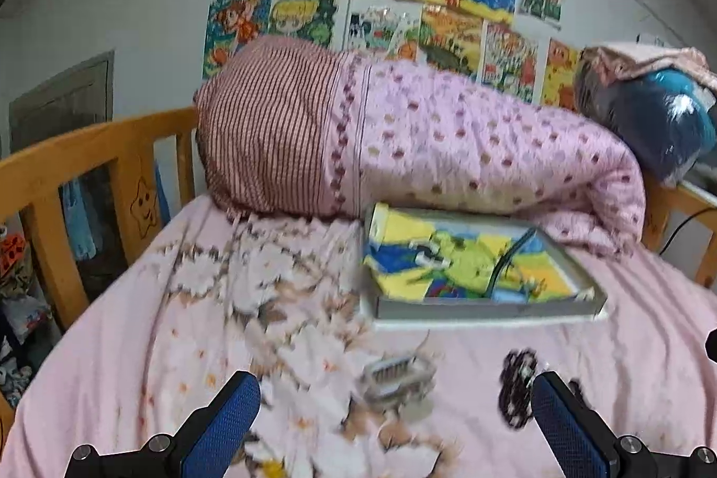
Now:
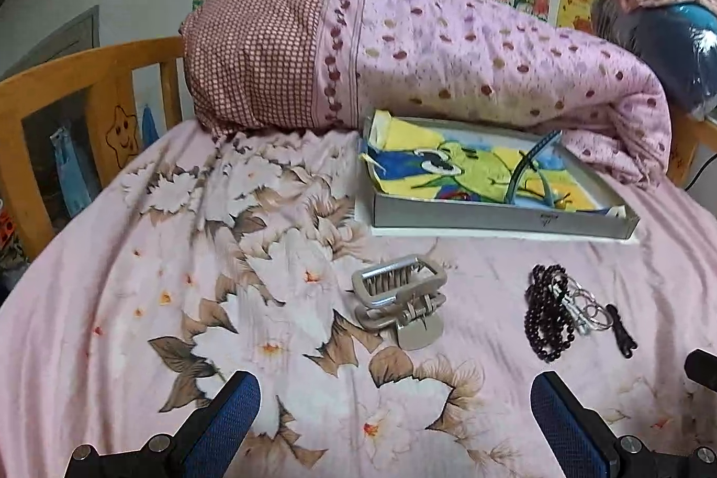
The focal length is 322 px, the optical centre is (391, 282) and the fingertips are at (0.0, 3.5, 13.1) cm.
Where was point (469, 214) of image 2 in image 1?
[455, 312]
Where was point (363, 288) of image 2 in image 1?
[372, 379]
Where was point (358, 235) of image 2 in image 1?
[363, 329]
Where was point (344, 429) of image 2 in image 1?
out of view
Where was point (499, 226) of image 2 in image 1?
[481, 318]
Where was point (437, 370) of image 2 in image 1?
[429, 439]
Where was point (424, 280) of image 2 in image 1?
[418, 372]
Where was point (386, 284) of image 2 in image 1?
[389, 375]
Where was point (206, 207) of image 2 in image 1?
[232, 295]
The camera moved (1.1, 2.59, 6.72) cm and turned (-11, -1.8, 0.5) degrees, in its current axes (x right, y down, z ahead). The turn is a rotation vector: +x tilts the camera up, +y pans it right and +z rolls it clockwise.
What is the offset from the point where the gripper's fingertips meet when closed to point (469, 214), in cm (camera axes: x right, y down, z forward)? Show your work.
Match in image 1: (455, 312)
Lens distortion: too large to triangulate
Depth by eye ≈ 29.8 cm
Right of the camera ≈ 7.5 cm
Down from the camera ≈ -6.5 cm
Offset = (right, down, depth) - fingertips = (7.5, -6.5, 29.8) - (0.0, 3.5, 13.1) = (7.5, -10.0, 16.7) cm
Would the fingertips close on that exact spot? no
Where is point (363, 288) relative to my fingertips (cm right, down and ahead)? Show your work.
Match in image 1: (372, 379)
Lens distortion: too large to triangulate
Depth by eye ≈ 20.1 cm
Right of the camera = (x - centre x) × depth / focal length = (363 - 391) × 20.1 / 322 = -1.7 cm
Down from the camera = (y - centre y) × depth / focal length = (288 - 282) × 20.1 / 322 = 0.4 cm
Offset = (right, down, depth) - fingertips = (-1.7, 0.4, 20.1) - (0.0, 3.5, 13.1) = (-1.7, -3.1, 7.0) cm
Would the fingertips close on that exact spot? no
